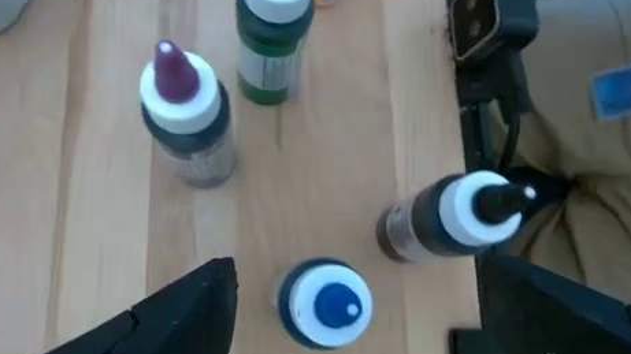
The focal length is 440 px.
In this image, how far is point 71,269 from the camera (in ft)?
0.756

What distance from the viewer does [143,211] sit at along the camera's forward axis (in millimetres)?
243

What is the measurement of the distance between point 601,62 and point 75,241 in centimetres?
64.4

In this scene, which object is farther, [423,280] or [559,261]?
[559,261]

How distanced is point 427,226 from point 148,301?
0.132 metres

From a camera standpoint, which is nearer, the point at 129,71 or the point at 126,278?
the point at 126,278

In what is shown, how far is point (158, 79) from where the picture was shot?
14.9cm

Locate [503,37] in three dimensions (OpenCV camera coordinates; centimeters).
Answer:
(10.5, -7.8, 24.9)

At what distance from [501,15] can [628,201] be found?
1.557 ft

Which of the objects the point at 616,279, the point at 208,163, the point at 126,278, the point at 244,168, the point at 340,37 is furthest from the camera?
the point at 616,279

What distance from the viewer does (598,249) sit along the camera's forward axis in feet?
1.899

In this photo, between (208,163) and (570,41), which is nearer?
(208,163)

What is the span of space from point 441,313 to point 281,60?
0.168 metres

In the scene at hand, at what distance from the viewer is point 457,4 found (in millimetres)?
283

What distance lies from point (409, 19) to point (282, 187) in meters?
0.143

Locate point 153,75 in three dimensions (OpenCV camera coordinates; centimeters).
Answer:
(-5.4, -3.4, 15.0)

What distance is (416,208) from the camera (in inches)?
7.72

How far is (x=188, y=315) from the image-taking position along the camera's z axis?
75 mm

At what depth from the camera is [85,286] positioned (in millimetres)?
230

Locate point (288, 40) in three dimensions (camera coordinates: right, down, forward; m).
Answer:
(-0.012, -0.060, 0.198)

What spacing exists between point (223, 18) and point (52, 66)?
10.2cm

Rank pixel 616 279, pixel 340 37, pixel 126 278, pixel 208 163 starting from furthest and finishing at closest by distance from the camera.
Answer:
pixel 616 279, pixel 340 37, pixel 126 278, pixel 208 163

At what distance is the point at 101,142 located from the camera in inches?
9.74
